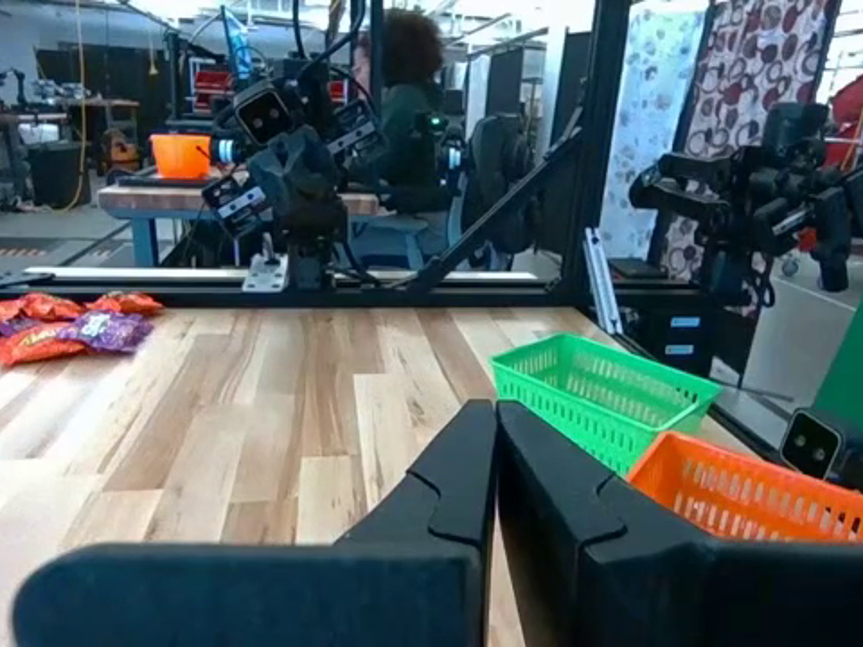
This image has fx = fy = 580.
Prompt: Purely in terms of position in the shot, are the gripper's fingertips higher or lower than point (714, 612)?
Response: higher

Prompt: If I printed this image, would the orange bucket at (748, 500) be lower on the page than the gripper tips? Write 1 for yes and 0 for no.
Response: 1

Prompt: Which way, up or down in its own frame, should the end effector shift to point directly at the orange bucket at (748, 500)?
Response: down

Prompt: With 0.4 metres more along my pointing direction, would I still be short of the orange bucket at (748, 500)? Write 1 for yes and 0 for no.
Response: 0

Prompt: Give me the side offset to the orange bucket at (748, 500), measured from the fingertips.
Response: right 17.4 centimetres

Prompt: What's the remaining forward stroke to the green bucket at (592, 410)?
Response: 27.9 centimetres

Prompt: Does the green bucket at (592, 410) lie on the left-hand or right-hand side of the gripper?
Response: right

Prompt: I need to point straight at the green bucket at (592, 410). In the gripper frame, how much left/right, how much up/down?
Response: right 9.4 centimetres, then down 14.4 centimetres

